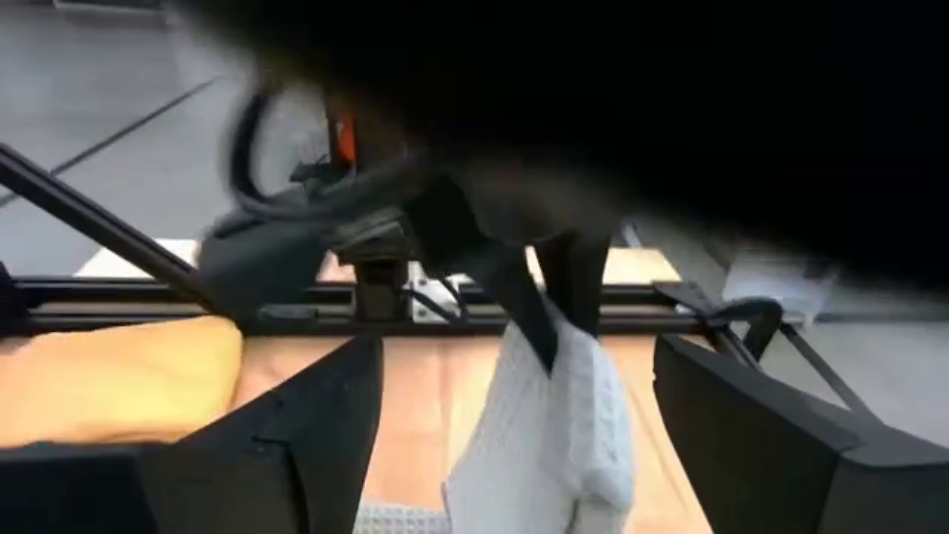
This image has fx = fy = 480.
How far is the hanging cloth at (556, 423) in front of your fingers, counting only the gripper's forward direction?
Approximately 2.2cm.

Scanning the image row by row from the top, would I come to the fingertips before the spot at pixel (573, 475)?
Yes.

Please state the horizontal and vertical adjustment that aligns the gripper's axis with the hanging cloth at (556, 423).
Right 1.3cm, then down 3.6cm.

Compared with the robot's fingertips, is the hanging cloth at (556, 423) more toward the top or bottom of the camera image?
Bottom.

